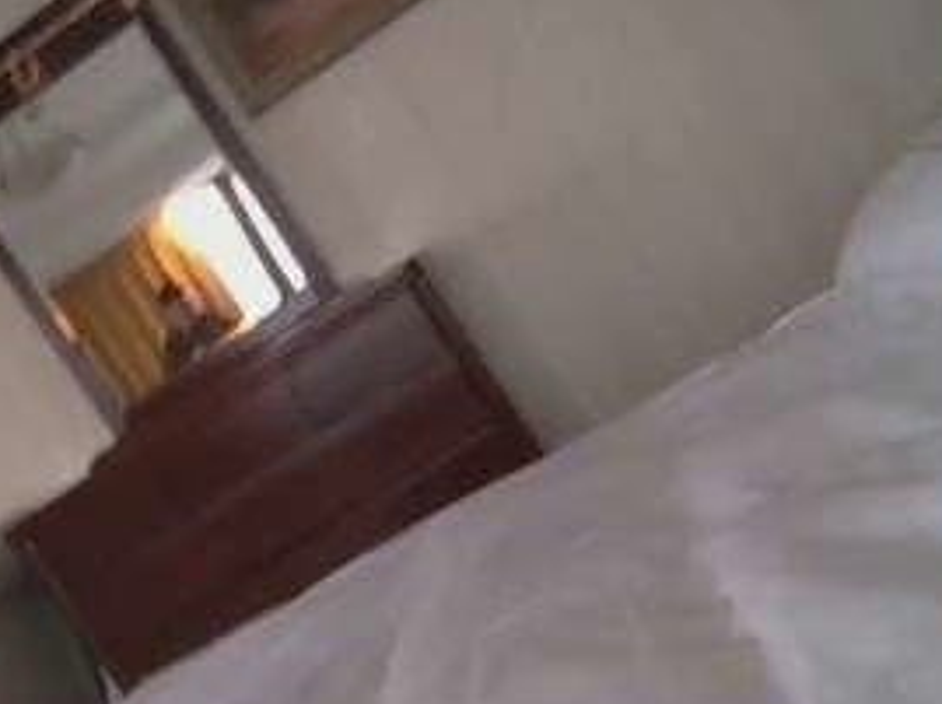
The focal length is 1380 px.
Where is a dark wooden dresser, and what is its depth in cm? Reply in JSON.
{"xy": [348, 418], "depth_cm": 311.6}
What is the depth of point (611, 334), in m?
3.49
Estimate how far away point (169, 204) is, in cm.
348.4
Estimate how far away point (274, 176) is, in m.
3.48
